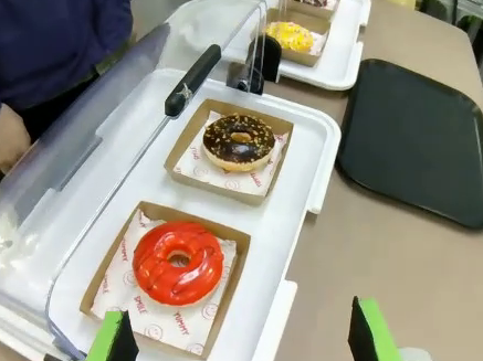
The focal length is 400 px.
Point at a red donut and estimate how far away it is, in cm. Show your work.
Position in the image: (170, 284)
Edge pixels: (133, 263), (222, 263)
Size in pixels = 222 - 133 = 89 px
Actual size ≈ 8.9 cm
Depth = focal length · actual size / size in pixels = 400 · 8.9 / 89 = 40.0 cm
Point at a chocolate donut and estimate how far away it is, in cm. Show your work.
Position in the image: (239, 142)
Edge pixels: (203, 142), (274, 142)
Size in pixels = 274 - 203 = 71 px
Actual size ≈ 9.0 cm
Depth = focal length · actual size / size in pixels = 400 · 9.0 / 71 = 50.7 cm
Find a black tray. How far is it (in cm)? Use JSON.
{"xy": [413, 146], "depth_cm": 57.0}
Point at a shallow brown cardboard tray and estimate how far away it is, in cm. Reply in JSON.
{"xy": [281, 126], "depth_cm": 54.2}
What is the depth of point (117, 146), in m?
0.282
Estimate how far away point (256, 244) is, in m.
0.445
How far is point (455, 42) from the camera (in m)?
0.826
